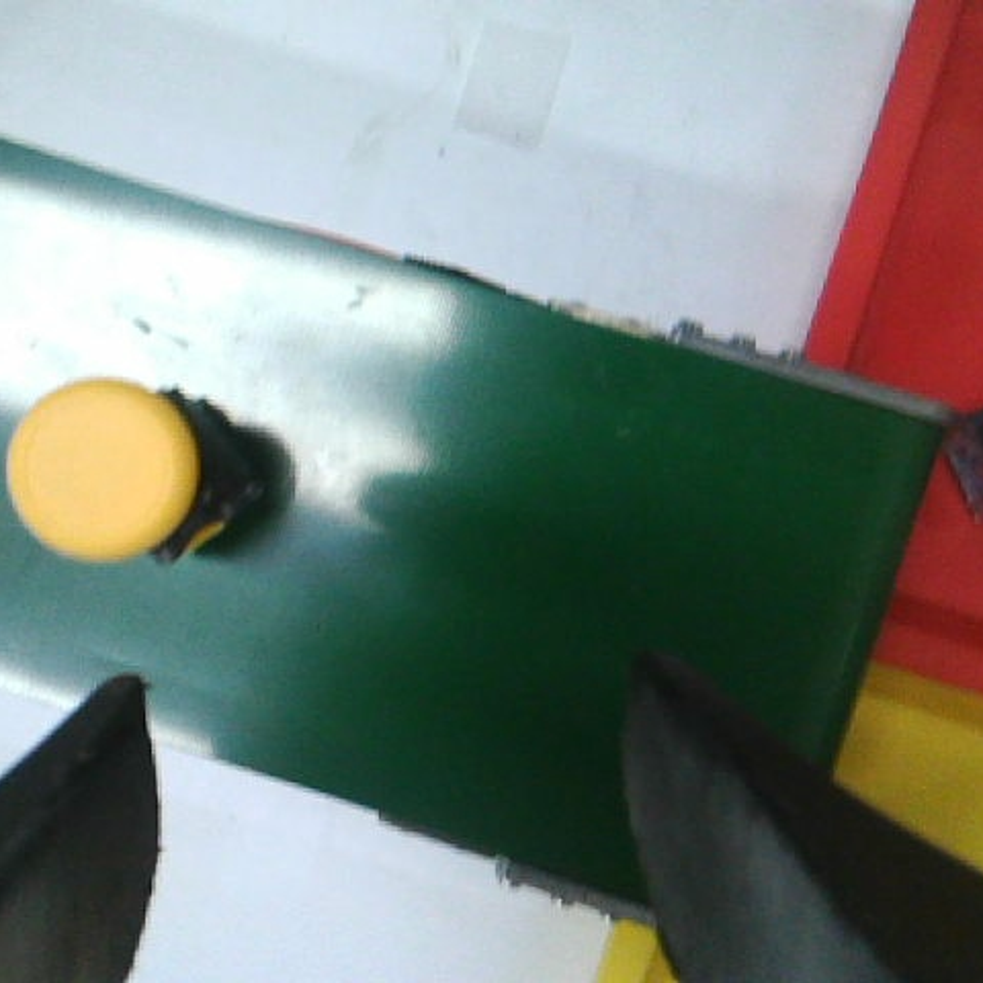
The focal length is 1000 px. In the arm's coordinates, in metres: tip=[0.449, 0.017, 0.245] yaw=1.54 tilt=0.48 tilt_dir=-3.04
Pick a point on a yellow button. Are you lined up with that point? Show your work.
Yellow button: at (105, 451)
Going straight down, the gripper lands at: (433, 655)
Gap right in the picture: about -0.068 m
Gap up in the picture: about 0.049 m
Picture right, in the arm's axes = (cos(yaw), sin(yaw)) = (cos(1.54), sin(1.54)) = (0.031, 1.000)
Picture up, in the arm's axes = (-sin(yaw), cos(yaw)) = (-1.000, 0.031)
Move = gap right * picture right + gap up * picture up = -0.068 * (0.031, 1.000) + 0.049 * (-1.000, 0.031) = (-0.051, -0.066) m
New position = tip + move = (0.449, 0.017) + (-0.051, -0.066) = (0.398, -0.049) m
Distance to move = sqrt((-0.051)^2 + (-0.066)^2) = 0.083 m
Lined up (within 0.02 m)? 0.083 >= 0.02, so no
